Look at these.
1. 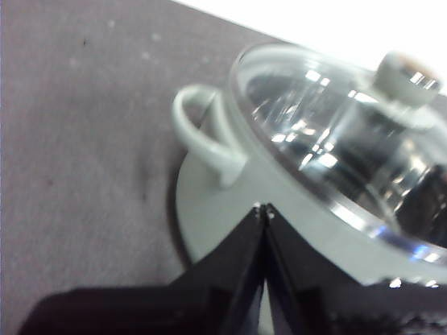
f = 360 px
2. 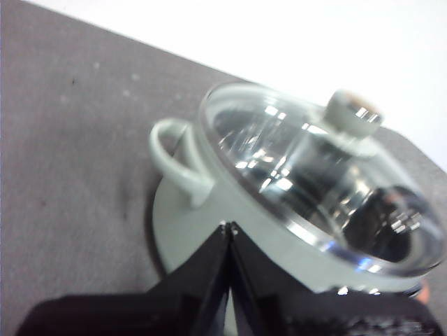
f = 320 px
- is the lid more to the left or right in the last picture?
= right
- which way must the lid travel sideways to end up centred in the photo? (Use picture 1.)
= left
